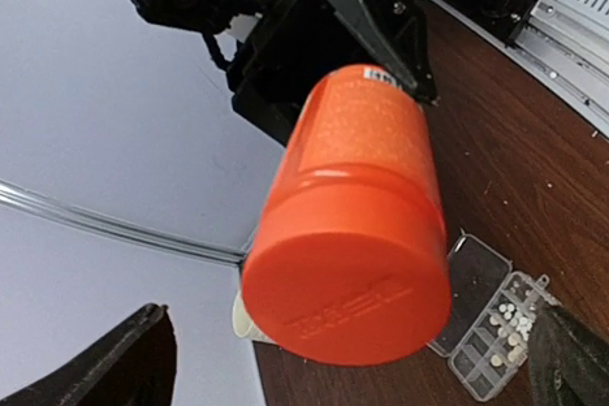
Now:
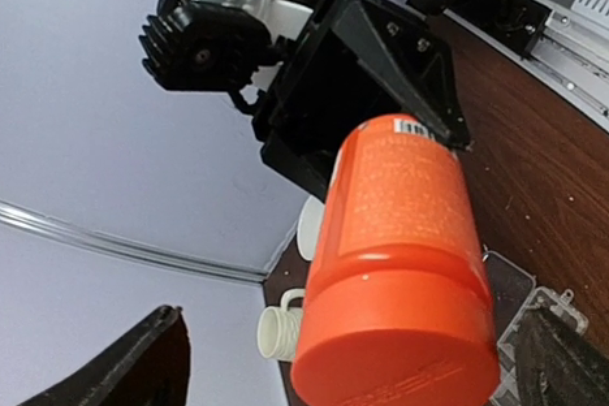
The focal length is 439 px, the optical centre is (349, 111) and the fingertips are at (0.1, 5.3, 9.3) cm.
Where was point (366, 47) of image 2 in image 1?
[344, 0]
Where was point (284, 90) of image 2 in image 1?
[260, 40]
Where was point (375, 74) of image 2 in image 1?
[350, 26]
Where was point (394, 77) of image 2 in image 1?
[368, 29]
